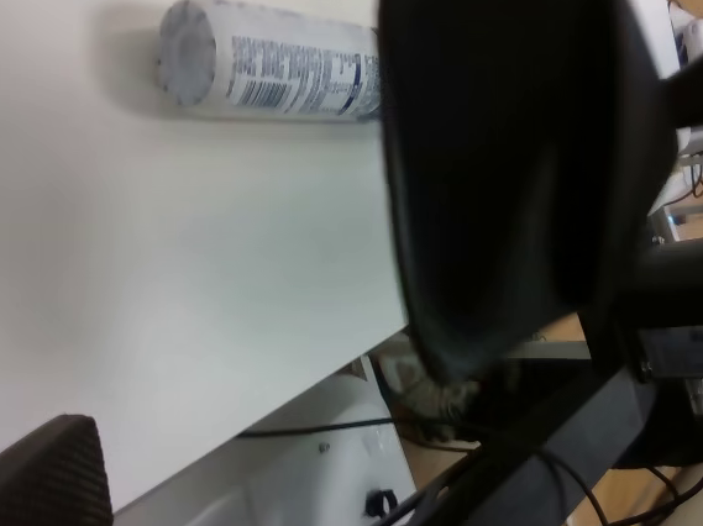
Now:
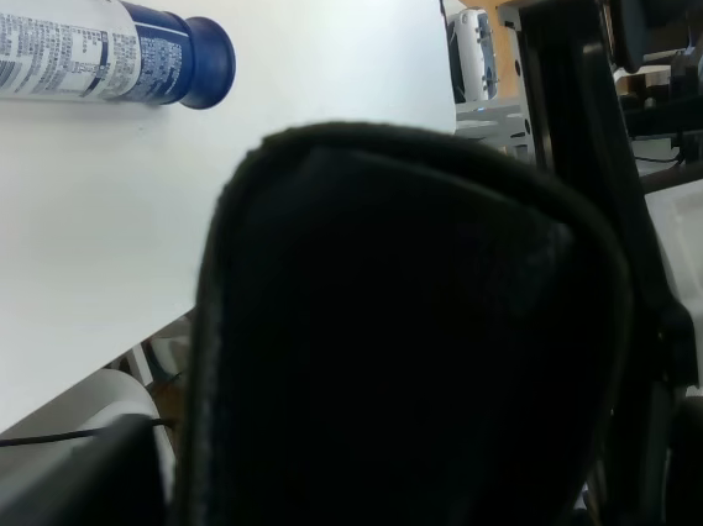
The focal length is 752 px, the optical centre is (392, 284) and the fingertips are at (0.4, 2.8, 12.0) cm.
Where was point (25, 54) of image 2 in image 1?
[294, 77]
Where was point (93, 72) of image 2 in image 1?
[348, 91]
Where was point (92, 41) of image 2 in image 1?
[347, 63]
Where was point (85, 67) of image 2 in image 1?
[342, 87]
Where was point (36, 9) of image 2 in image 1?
[303, 37]
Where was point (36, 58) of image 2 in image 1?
[303, 81]
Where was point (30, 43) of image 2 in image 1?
[298, 67]
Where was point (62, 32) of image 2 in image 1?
[323, 56]
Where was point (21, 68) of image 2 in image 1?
[291, 90]
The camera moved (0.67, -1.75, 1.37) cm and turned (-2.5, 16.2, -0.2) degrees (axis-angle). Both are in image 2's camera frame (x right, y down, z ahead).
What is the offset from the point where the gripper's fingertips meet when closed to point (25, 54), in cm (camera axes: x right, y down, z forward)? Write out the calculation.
Same point in image 1: (294, 77)
Lens distortion: small, but the point shifts too little to triangulate reliably
Depth by eye ≈ 29.2 cm
Right of the camera ≈ -14.1 cm
Down from the camera ≈ -8.8 cm
Offset = (right, down, depth) - fingertips = (-14.1, -8.8, 29.2) - (0.4, 2.8, 12.0) = (-14.5, -11.6, 17.2) cm
Between the fingers? no
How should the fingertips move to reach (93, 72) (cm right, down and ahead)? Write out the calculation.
Same point in image 1: (348, 91)
Lens distortion: small, but the point shifts too little to triangulate reliably
Depth by eye ≈ 32.4 cm
Right of the camera ≈ -12.8 cm
Down from the camera ≈ -9.0 cm
Offset = (right, down, depth) - fingertips = (-12.8, -9.0, 32.4) - (0.4, 2.8, 12.0) = (-13.2, -11.8, 20.4) cm
Between the fingers? no
